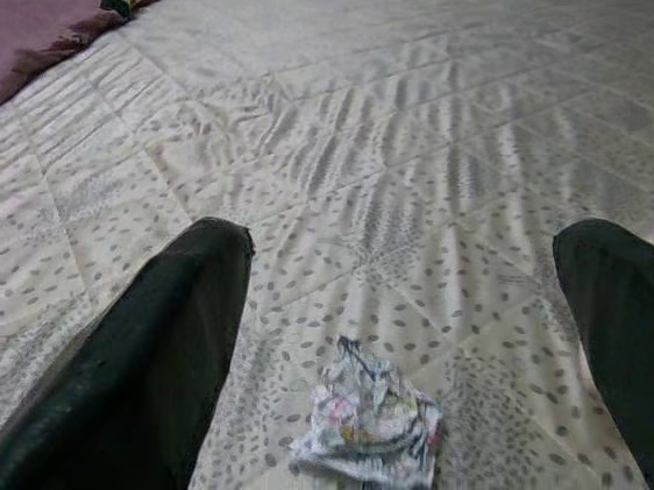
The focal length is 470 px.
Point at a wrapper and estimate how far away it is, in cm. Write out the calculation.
Position in the image: (370, 426)
Edge pixels: (313, 401), (437, 436)
Apparent size = √((437 - 313)² + (436 - 401)²) = 129 px
True size ≈ 7.5 cm
Depth = focal length × true size / apparent size = 470 × 7.5 / 129 = 27.3 cm
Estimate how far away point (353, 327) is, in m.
0.339
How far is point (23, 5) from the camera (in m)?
0.828
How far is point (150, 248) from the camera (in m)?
0.399
